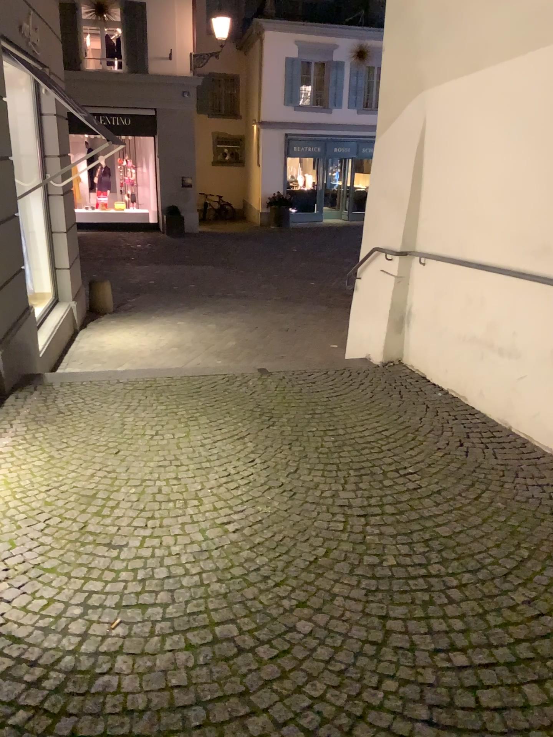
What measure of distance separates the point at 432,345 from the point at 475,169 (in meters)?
1.21

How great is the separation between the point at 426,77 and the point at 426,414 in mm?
2339

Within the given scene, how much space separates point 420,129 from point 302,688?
12.5 feet

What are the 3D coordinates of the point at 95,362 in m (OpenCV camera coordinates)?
(-1.36, 0.02, 4.60)

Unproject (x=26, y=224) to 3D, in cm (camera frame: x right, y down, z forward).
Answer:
(-190, -104, 464)

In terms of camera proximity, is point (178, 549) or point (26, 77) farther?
point (26, 77)

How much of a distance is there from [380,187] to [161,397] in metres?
2.45

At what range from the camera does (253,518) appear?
2.49m

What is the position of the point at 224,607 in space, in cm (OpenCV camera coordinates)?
(-16, 78, 193)

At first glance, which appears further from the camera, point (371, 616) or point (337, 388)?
point (337, 388)

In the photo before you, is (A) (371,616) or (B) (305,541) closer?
(A) (371,616)

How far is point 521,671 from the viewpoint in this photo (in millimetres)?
1690

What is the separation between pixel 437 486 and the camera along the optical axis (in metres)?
2.78

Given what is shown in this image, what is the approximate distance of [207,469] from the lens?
2.93 meters

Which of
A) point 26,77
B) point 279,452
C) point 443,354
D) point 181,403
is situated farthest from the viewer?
point 26,77

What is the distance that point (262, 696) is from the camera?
5.21 ft

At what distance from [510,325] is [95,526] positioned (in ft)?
7.77

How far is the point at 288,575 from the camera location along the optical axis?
210cm

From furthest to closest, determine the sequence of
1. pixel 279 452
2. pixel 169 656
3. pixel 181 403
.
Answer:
pixel 181 403
pixel 279 452
pixel 169 656

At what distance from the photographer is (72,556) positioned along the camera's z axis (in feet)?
7.09

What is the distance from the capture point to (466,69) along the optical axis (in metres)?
3.67

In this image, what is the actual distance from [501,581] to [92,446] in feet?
6.72

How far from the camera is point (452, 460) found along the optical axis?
3.04 meters
